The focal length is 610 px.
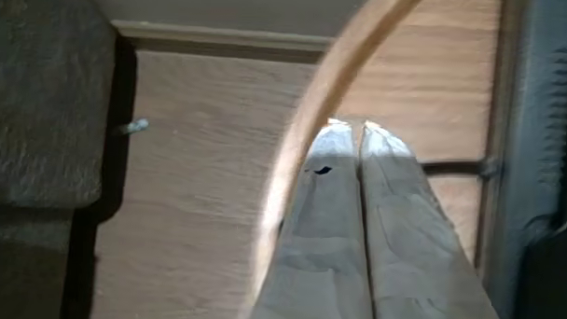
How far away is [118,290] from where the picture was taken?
2.922 feet

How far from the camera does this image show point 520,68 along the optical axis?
0.235 meters

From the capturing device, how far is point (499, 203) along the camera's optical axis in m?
0.239

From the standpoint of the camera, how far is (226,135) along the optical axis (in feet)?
3.006

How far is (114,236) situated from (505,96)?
753 millimetres

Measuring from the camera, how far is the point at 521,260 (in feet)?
0.761

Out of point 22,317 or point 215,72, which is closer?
point 22,317

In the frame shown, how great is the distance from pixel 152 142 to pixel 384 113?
68.6cm

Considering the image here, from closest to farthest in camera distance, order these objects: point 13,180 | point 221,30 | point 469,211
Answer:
1. point 469,211
2. point 13,180
3. point 221,30

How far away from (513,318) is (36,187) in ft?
1.703

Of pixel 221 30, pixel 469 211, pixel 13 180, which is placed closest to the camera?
pixel 469 211

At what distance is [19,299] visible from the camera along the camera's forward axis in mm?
647

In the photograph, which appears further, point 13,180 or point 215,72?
point 215,72

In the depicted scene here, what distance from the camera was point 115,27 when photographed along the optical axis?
0.873 meters

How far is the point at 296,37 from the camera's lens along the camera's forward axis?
860 millimetres

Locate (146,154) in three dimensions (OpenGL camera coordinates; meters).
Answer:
(-0.204, 0.007, -0.920)

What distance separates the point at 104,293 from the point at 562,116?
2.595 feet

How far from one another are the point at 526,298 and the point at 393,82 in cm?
11.3

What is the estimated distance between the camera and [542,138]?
0.745 ft

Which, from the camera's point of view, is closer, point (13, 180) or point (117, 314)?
point (13, 180)

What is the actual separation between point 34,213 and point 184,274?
0.275 metres

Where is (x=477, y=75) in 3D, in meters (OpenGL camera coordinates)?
(0.089, 0.039, -0.275)

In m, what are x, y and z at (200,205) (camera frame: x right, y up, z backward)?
(-0.121, -0.069, -0.903)
